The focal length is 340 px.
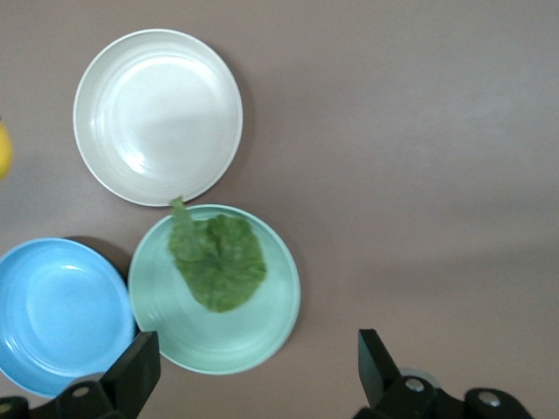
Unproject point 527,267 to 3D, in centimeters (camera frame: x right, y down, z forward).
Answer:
(27.6, 6.4, 37.7)

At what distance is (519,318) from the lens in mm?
381

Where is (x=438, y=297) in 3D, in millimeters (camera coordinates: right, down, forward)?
(181, 100, 388)

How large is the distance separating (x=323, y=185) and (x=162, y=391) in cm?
32.8

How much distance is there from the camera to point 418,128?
378 mm

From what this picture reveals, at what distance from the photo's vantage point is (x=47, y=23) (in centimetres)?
41.0

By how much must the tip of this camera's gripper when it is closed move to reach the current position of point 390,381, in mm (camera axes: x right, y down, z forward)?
(47, -3, -53)

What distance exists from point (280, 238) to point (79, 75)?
31.6 centimetres

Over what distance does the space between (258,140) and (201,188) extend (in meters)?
0.09

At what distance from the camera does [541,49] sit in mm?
363

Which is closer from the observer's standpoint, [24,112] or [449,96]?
[449,96]

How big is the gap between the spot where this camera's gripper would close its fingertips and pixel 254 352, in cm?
24.9

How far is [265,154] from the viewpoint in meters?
0.40

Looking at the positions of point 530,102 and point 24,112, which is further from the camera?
point 24,112

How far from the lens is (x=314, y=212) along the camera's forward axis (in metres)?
0.39

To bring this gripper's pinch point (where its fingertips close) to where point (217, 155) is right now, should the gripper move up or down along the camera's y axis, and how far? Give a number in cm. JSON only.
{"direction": "up", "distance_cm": 12.3}

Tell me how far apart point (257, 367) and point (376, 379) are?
32.8cm

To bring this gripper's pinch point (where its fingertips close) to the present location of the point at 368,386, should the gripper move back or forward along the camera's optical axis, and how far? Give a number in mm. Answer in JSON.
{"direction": "back", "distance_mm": 32}

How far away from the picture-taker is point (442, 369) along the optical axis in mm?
392

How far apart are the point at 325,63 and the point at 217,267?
0.27 meters

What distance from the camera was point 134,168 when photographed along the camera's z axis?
0.40 meters

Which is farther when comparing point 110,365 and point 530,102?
point 110,365

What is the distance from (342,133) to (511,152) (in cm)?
18.7

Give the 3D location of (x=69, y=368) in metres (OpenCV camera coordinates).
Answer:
(-0.268, 0.199, 0.422)

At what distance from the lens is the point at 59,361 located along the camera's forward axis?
1.392 feet
